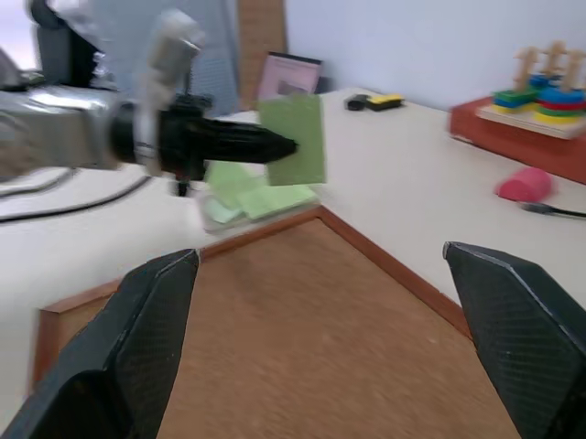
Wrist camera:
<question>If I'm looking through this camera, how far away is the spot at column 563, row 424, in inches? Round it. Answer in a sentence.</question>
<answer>From the viewpoint of this photo, the spot at column 563, row 424 is 2 inches away.</answer>
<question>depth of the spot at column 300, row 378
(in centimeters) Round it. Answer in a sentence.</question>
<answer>The spot at column 300, row 378 lies at roughly 23 centimeters from the camera.</answer>
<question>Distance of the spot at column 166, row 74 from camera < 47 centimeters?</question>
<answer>Yes</answer>
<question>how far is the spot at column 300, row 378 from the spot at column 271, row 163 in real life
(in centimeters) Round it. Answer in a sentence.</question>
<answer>The distance of the spot at column 271, row 163 from the spot at column 300, row 378 is about 16 centimeters.</answer>
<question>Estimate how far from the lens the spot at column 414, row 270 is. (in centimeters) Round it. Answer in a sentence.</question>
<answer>The spot at column 414, row 270 is at a depth of 32 centimeters.</answer>
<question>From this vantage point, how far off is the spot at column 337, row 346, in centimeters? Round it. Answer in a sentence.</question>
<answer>The spot at column 337, row 346 appears at a camera distance of 25 centimeters.</answer>
